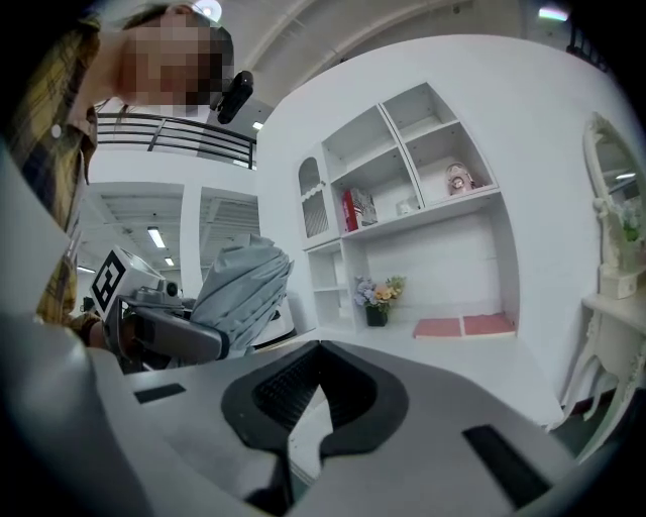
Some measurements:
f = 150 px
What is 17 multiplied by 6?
102
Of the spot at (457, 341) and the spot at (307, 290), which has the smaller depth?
The spot at (457, 341).
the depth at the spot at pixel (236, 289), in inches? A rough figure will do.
Around 5 in.
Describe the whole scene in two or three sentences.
A wide-angle view shows a white desk with a built-in shelf unit that holds a few decorations, including a bunch of flowers in a dark pot. A person stands on the left near a draped grey-blue cloth and a device with a black-and-white marker, and an ornate white dressing table with a mirror is on the right. A dark gripper is in the foreground, and there is a railed upper level in the background.
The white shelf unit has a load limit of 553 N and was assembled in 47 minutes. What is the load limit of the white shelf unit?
553 N
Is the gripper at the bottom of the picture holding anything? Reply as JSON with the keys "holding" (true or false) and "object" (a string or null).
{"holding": false, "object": null}
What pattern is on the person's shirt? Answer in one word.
Plaid
